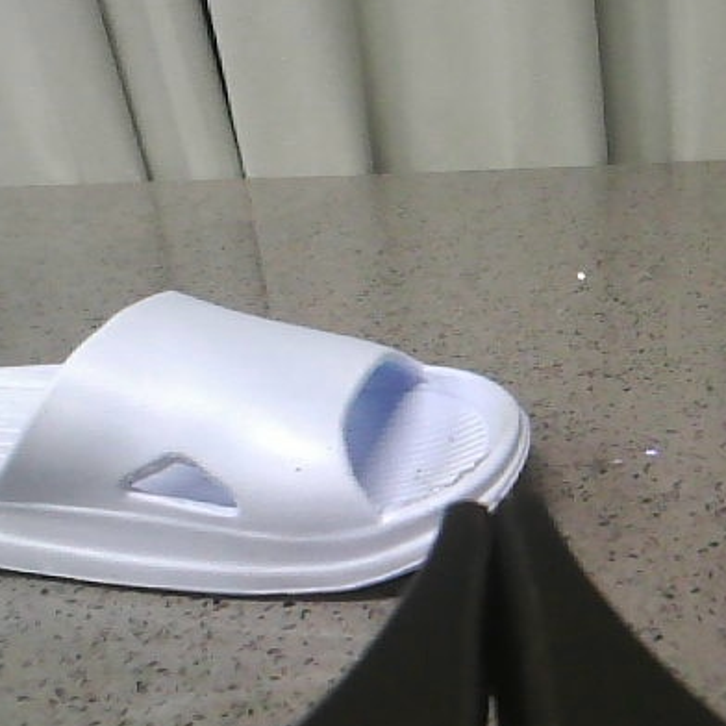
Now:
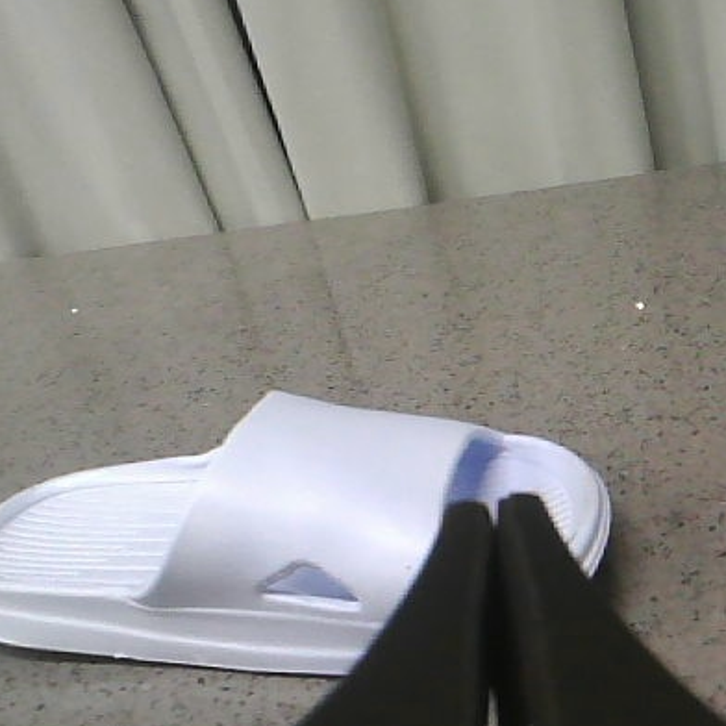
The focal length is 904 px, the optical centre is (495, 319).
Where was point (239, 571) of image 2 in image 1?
[101, 464]
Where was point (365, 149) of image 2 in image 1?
[313, 110]
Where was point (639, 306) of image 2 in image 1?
[580, 276]
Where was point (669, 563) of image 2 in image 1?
[587, 506]
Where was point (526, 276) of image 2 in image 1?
[466, 243]
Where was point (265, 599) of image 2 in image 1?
[128, 497]
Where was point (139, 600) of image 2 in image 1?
out of view
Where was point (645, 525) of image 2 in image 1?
[565, 469]
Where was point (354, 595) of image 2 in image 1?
[233, 499]
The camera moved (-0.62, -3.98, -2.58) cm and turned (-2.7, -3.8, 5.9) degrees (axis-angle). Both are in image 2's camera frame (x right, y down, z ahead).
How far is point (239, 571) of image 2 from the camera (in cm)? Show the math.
Same point in image 1: (101, 464)
Lens distortion: small
With the camera's turn undone = (101, 464) rotated by (2.7, 3.8, -5.9) degrees = (187, 453)
Shift in y = 453 − 571 = -118 px
Pixels from centre = 453 − 319 = 134 px
Depth = (focal length × move down − pixels from centre × move ahead) ÷ shift = (904 × (-3.98) − 134 × (-2.58)) ÷ (-118) = (-3597.92 − (-345.72)) ÷ (-118) = -3252.2 ÷ (-118) = 27.6 cm
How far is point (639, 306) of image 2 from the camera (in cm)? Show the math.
Same point in image 1: (580, 276)
Lens distortion: small
With the camera's turn undone = (580, 276) rotated by (2.7, 3.8, -5.9) degrees = (634, 221)
Shift in y = 221 − 306 = -85 px
Pixels from centre = 221 − 319 = -98 px
Depth = (focal length × move down − pixels from centre × move ahead) ÷ shift = (904 × (-3.98) − (-98) × (-2.58)) ÷ (-85) = (-3597.92 − 252.84) ÷ (-85) = -3850.76 ÷ (-85) = 45.3 cm
